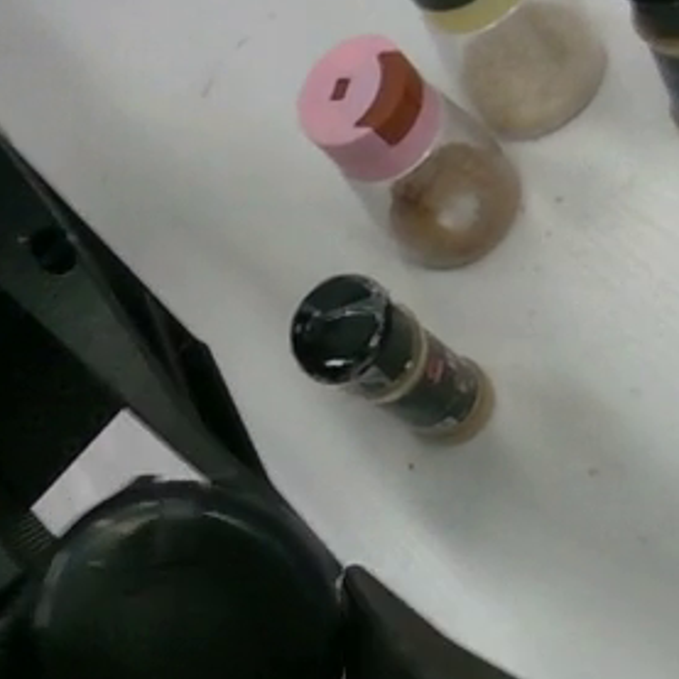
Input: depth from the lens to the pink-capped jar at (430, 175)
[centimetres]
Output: 37.9
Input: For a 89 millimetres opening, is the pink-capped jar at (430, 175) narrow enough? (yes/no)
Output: Yes.
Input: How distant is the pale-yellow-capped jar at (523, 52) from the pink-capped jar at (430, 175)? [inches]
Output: 2.5
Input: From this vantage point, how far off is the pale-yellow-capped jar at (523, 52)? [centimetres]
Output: 38.3
